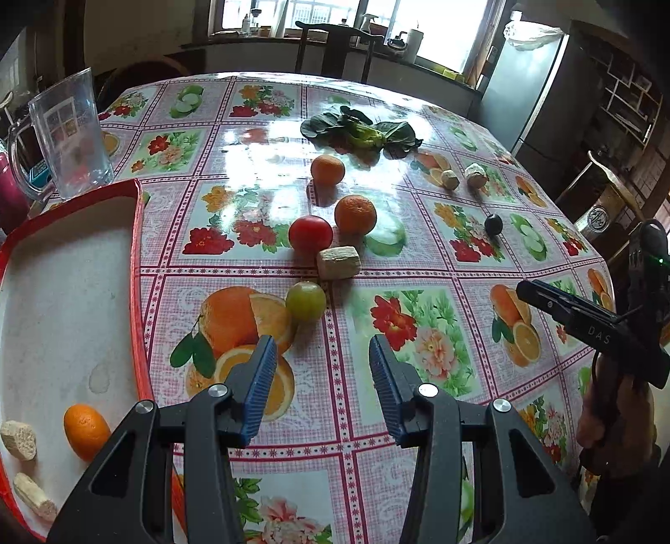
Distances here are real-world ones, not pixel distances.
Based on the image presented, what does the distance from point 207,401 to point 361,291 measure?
0.141 meters

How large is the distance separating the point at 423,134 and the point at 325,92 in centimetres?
18.4

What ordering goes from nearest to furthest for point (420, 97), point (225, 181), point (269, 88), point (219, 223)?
1. point (219, 223)
2. point (225, 181)
3. point (269, 88)
4. point (420, 97)

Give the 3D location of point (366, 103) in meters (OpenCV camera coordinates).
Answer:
(0.078, -0.303, 0.381)

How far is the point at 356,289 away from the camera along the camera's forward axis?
0.191m

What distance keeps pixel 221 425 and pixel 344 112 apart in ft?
1.282

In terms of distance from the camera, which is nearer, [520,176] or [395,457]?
[395,457]

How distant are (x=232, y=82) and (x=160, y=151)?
18.7 centimetres

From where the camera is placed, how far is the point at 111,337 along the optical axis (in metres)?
0.129

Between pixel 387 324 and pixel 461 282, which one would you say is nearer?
pixel 387 324

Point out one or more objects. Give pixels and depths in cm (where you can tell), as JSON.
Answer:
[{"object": "red-rimmed tray", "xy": [133, 268], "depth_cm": 13.3}, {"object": "grey fridge", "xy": [532, 84]}, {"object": "red tomato", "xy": [311, 233], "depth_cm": 18.3}, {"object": "clear glass pitcher", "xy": [69, 134]}, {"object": "chair", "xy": [335, 46]}, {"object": "green fruit", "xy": [306, 300], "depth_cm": 15.5}]

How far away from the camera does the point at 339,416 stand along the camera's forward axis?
0.445 feet

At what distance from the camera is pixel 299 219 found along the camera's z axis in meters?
0.185

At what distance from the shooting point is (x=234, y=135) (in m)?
0.288

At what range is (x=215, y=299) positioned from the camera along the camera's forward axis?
16.6cm

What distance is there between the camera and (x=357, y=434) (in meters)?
0.130

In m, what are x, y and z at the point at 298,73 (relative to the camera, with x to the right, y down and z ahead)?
(-0.124, -1.075, 1.063)

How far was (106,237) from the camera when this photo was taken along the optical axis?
0.171 meters
